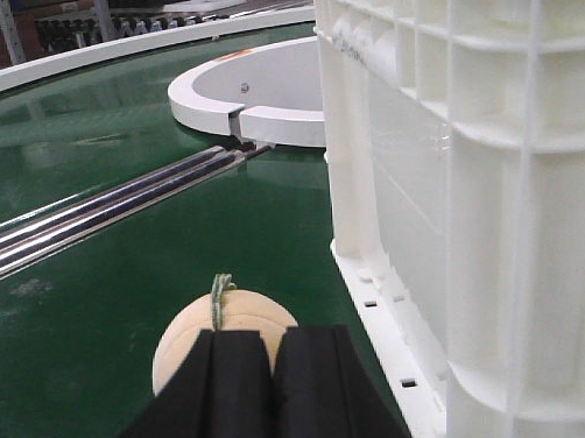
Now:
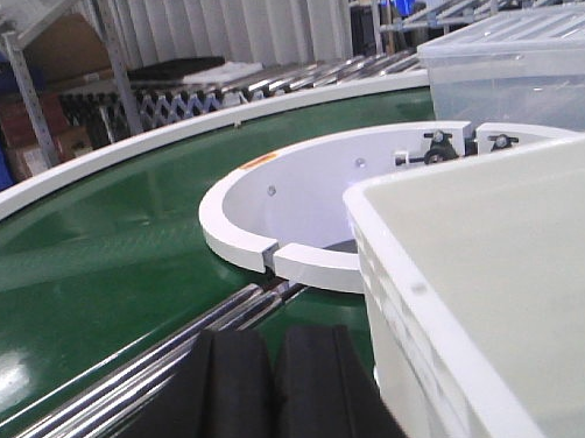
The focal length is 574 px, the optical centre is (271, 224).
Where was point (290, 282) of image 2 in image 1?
[256, 143]
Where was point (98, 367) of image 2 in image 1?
[55, 203]
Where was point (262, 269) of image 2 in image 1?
[228, 132]
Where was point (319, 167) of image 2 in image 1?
[295, 67]
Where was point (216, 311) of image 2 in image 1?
[179, 164]
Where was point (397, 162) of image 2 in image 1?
hidden
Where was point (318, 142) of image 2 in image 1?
[295, 42]
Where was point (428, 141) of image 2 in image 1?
hidden
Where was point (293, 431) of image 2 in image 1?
on the gripper
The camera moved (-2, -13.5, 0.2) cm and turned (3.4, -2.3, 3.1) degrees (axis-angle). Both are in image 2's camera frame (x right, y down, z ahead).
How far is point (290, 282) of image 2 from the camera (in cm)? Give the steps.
In image 1: (256, 143)
Lens distortion: small
Corrected for the turn = (256, 143) rotated by (-3.4, 2.3, -3.1) degrees = (276, 178)
Shift in y = 178 - 282 = -104 px
Pixels from centre = 178 - 224 = -46 px
Depth = (focal length * move down - pixels from centre * move ahead) / shift = (574 * (-13.5) - (-46) * 0.2) / (-104) = (-7749 - (-9.2)) / (-104) = -7739.8 / (-104) = 74.4 cm
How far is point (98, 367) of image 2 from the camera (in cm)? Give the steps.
In image 1: (55, 203)
Lens distortion: small
Corrected for the turn = (55, 203) rotated by (-3.4, 2.3, -3.1) degrees = (81, 248)
Shift in y = 248 - 367 = -119 px
Pixels from centre = 248 - 224 = 24 px
Depth = (focal length * move down - pixels from centre * move ahead) / shift = (574 * (-13.5) - 24 * 0.2) / (-119) = (-7749 - 4.8) / (-119) = -7753.8 / (-119) = 65.2 cm
